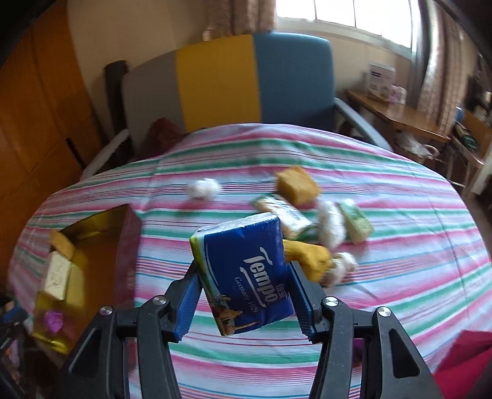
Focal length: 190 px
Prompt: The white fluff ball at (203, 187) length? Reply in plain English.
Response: Along its longest axis, the white fluff ball at (203, 187) measures 6.7 cm.

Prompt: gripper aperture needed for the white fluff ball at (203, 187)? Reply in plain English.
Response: The white fluff ball at (203, 187) measures 4.2 cm across.

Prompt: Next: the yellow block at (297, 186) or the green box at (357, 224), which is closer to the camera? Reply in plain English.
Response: For the yellow block at (297, 186) versus the green box at (357, 224), closer to the camera is the green box.

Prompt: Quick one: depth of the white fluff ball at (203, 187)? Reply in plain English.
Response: The white fluff ball at (203, 187) has a depth from the camera of 33.8 cm.

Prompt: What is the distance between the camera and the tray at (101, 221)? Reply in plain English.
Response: Seen from the camera, the tray at (101, 221) lies at a depth of 31.7 cm.

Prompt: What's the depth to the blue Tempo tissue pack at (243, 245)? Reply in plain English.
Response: The blue Tempo tissue pack at (243, 245) has a depth from the camera of 9.9 cm.

